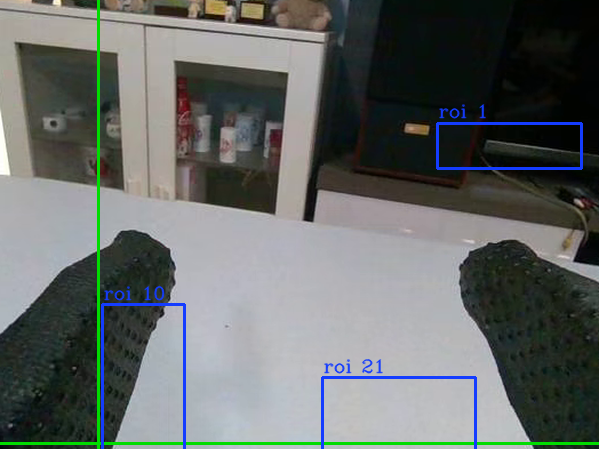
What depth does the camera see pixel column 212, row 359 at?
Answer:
About 26.6 cm
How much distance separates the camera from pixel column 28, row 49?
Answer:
About 93.5 cm
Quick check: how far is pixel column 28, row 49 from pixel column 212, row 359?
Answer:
About 95.3 cm
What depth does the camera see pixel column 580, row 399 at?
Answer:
About 7.1 cm
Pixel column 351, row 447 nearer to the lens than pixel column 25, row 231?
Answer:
Yes
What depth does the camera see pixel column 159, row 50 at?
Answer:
About 88.9 cm
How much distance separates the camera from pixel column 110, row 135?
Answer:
About 102.1 cm
